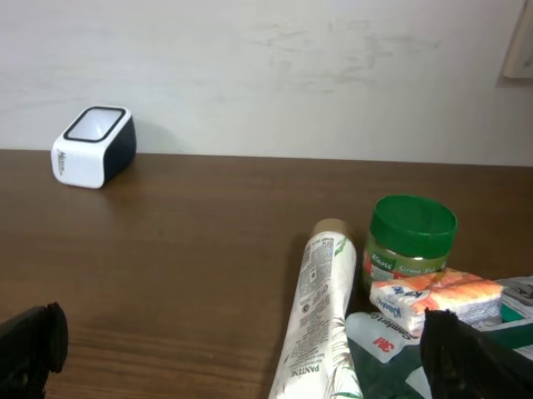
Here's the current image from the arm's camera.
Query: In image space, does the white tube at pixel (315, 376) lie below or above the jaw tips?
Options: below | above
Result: below
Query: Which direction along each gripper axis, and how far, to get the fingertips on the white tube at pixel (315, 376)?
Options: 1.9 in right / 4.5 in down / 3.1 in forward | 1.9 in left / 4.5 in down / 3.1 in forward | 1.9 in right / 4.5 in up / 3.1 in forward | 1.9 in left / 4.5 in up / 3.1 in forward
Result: 1.9 in right / 4.5 in down / 3.1 in forward
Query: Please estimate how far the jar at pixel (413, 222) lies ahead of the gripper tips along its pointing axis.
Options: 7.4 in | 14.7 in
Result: 7.4 in
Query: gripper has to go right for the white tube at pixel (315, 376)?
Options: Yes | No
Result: Yes
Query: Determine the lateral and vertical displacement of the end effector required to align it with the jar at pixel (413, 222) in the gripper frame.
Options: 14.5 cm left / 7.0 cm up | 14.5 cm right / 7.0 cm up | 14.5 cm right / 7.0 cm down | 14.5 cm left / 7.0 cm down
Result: 14.5 cm right / 7.0 cm down
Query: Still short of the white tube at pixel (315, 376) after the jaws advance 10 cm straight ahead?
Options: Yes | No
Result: No
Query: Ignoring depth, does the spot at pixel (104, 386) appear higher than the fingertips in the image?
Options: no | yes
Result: no
